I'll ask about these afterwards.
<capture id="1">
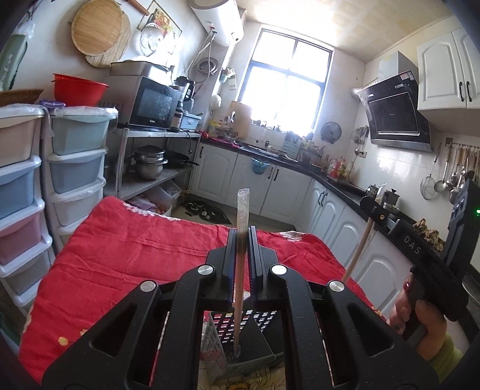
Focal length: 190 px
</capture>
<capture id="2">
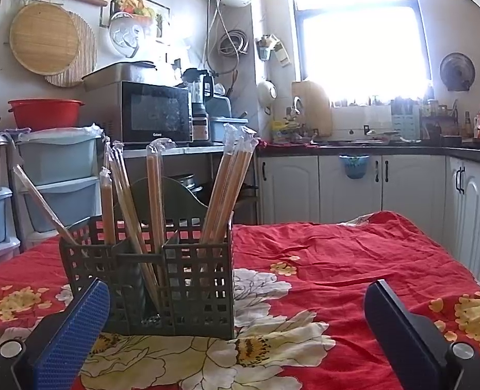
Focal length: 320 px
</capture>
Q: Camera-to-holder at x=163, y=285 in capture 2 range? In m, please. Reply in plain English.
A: The camera is separated from the holder at x=163, y=285 in capture 2 by 0.28 meters.
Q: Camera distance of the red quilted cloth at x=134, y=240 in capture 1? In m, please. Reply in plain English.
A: The depth of the red quilted cloth at x=134, y=240 in capture 1 is 0.39 meters.
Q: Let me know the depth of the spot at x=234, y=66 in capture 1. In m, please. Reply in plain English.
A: Looking through the camera, the spot at x=234, y=66 in capture 1 is about 2.11 meters away.
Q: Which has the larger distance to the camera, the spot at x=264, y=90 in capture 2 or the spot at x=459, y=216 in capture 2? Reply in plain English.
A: Between the spot at x=264, y=90 in capture 2 and the spot at x=459, y=216 in capture 2, the greater distance from the camera belongs to the spot at x=264, y=90 in capture 2.
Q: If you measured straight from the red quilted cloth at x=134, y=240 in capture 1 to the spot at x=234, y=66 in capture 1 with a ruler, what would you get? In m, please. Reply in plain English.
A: The 3D distance between the red quilted cloth at x=134, y=240 in capture 1 and the spot at x=234, y=66 in capture 1 comes to 2.51 meters.
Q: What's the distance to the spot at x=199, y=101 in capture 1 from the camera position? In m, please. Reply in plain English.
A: From the lens, the spot at x=199, y=101 in capture 1 is about 1.96 meters away.
